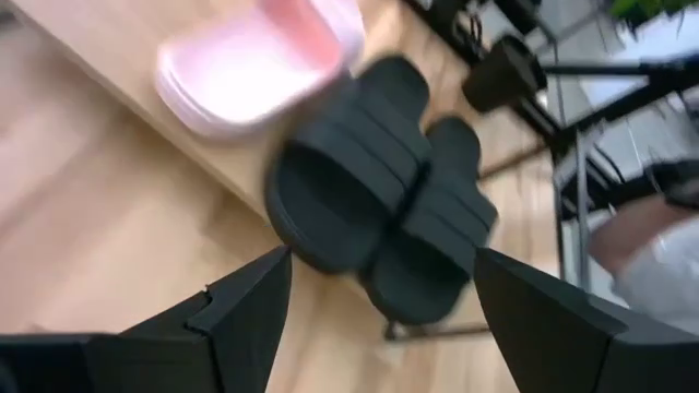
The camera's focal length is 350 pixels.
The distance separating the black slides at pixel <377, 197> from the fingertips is 149 millimetres.
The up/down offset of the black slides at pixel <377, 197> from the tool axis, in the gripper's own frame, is 31 millimetres down.
